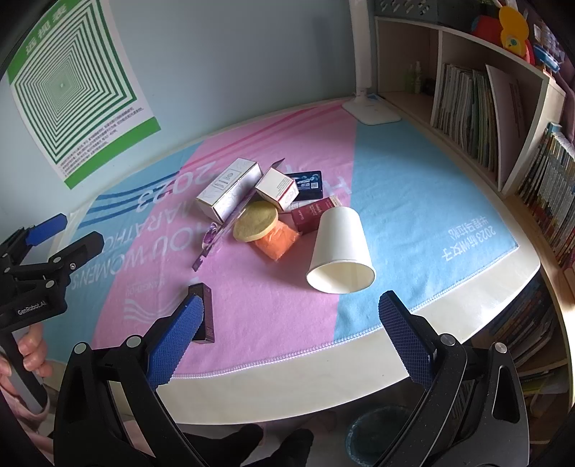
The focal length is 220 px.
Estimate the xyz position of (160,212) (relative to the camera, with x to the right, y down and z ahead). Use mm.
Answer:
(-265, -43, 394)

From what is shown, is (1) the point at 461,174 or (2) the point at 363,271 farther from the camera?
(1) the point at 461,174

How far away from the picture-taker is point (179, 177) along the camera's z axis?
0.455 metres

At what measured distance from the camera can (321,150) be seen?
0.411m

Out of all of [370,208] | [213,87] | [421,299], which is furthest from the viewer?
[213,87]

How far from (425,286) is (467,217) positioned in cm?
15.3

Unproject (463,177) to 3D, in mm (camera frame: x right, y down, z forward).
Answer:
(329, -107, 313)

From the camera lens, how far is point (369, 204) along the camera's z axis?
0.313 meters

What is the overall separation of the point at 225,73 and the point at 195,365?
638 millimetres

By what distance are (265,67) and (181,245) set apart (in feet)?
1.646

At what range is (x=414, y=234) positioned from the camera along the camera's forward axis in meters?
0.272

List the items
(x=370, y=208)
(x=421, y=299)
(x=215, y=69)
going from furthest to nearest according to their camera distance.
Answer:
(x=215, y=69) → (x=370, y=208) → (x=421, y=299)

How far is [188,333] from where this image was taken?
91 mm

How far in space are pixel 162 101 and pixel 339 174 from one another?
519 mm

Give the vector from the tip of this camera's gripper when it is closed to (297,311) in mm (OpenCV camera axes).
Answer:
(7, 54, 115)

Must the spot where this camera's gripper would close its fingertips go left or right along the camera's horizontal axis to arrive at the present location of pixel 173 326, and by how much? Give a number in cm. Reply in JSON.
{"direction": "left", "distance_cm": 5.1}

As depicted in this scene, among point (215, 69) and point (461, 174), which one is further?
point (215, 69)

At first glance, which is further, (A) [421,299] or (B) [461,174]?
(B) [461,174]

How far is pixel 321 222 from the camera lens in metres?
0.258

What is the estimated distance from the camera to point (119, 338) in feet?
0.815

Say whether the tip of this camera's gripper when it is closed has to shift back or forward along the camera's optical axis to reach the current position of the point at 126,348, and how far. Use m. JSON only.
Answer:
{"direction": "back", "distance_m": 0.071}

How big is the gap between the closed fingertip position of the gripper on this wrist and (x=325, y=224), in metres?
0.134

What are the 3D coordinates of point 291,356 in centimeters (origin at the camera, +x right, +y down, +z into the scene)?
(0.2, 13.5, 21.5)

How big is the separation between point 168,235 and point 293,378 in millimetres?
309

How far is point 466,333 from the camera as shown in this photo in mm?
182

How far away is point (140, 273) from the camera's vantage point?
31.5 cm
